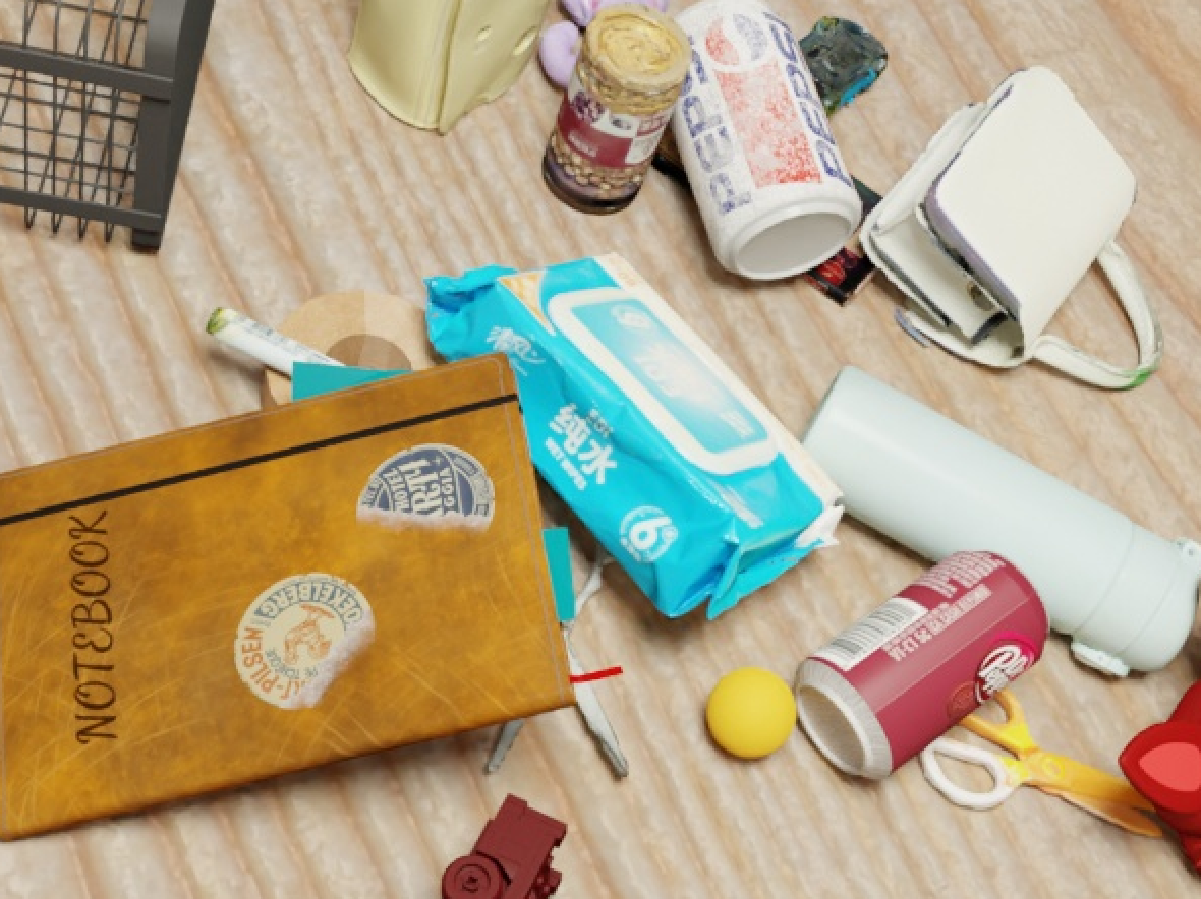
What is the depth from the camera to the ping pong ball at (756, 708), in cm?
83.5
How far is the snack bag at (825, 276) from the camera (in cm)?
102.5
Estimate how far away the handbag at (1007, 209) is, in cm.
102.3
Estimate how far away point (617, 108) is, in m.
0.935
